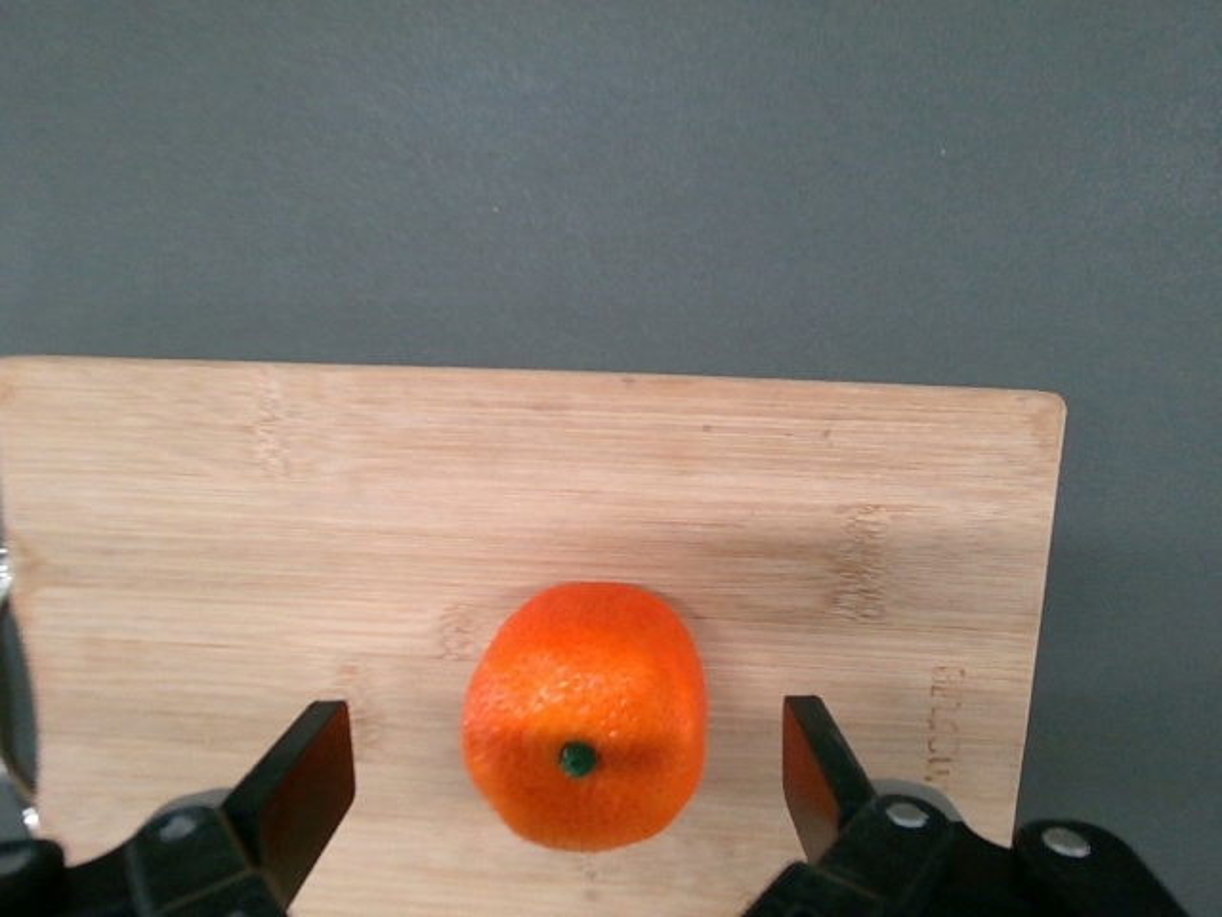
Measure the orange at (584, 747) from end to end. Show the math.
Actual span ~ 6.9 cm
Edge pixels: (584, 583), (584, 851)
Span in the image = 851 - 583 = 268 px
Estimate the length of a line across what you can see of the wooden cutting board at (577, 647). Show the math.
Actual span ~ 32.5 cm
Edge pixels: (26, 633), (1034, 659)
Span in the image = sqrt((1034 - 26)**2 + (659 - 633)**2) = 1008 px
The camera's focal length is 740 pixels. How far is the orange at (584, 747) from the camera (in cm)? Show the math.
Distance from the camera = focal length * actual span / span in the image = 740 * 6.9 / 268 = 19.1 cm
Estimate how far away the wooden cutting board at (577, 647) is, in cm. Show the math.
Distance from the camera = focal length * actual span / span in the image = 740 * 32.5 / 1008 = 23.9 cm
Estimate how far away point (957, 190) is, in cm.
22.0
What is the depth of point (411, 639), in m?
0.236
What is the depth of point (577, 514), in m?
0.226
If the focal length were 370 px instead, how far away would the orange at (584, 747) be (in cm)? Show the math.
Distance from the camera = focal length * actual span / span in the image = 370 * 6.9 / 268 = 9.5 cm
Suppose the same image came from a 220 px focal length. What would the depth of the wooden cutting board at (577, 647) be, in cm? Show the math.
Distance from the camera = focal length * actual span / span in the image = 220 * 32.5 / 1008 = 7.1 cm
